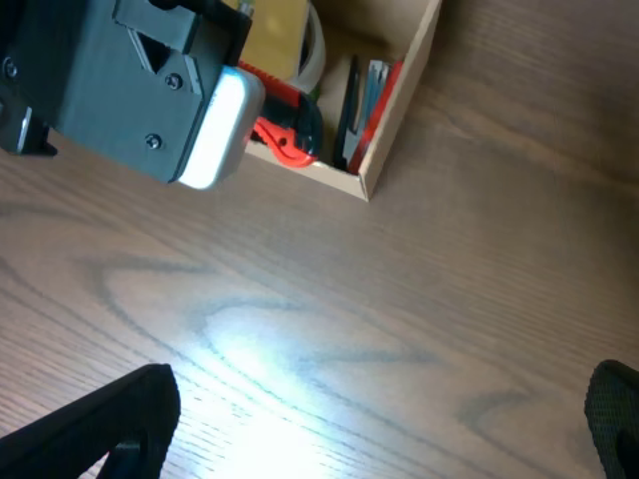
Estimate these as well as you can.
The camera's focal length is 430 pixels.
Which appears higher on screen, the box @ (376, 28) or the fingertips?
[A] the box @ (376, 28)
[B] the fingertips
[A] the box @ (376, 28)
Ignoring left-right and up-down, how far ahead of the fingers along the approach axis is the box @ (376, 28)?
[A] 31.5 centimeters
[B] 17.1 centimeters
[A] 31.5 centimeters
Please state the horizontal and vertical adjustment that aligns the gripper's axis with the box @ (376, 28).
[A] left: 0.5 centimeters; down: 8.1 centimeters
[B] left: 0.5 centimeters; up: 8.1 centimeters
[B] left: 0.5 centimeters; up: 8.1 centimeters
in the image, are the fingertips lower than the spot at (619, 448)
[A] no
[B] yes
[A] no
